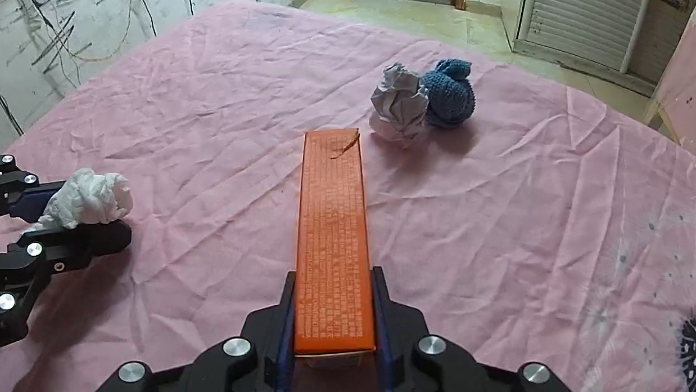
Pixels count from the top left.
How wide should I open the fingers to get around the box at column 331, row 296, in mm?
It's about 23 mm across.
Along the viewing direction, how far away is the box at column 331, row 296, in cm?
10.1 cm or so.
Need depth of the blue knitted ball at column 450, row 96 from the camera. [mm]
Its depth is about 168 mm.
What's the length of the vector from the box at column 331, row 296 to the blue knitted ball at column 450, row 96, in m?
Around 0.123 m.
